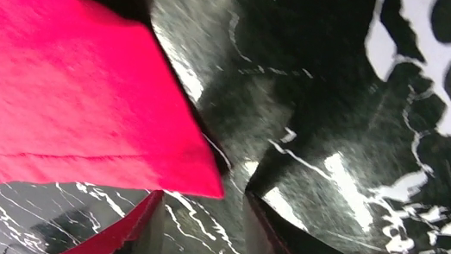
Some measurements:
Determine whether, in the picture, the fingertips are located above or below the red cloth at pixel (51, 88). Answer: below
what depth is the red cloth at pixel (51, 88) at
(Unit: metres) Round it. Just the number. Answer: 0.14
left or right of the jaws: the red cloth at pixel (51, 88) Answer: left
